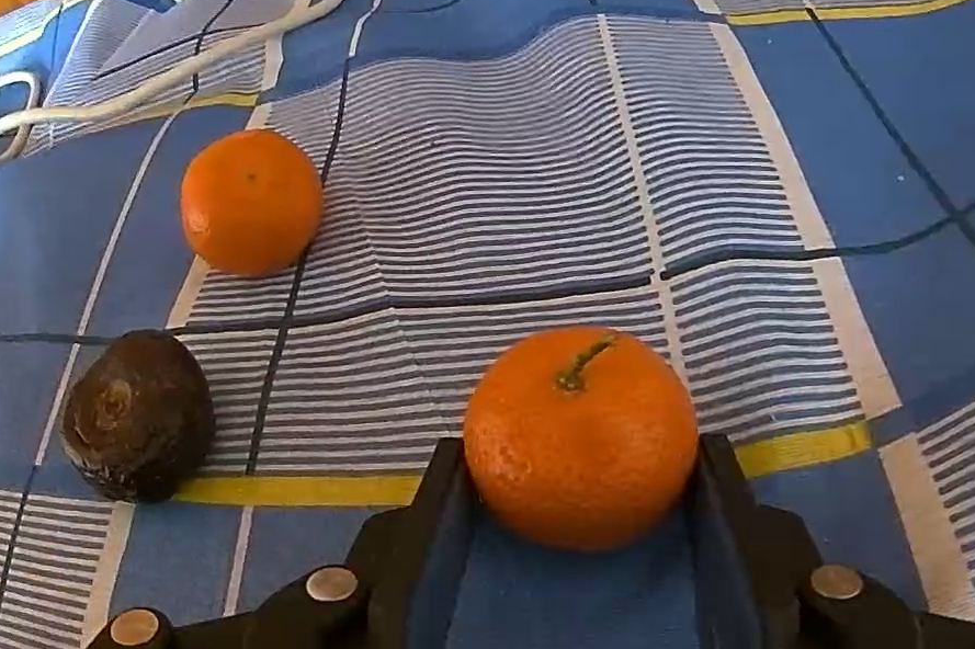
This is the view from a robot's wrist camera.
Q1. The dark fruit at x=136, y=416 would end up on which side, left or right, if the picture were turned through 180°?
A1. right

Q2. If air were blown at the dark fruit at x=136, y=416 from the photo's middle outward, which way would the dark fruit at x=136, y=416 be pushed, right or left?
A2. left

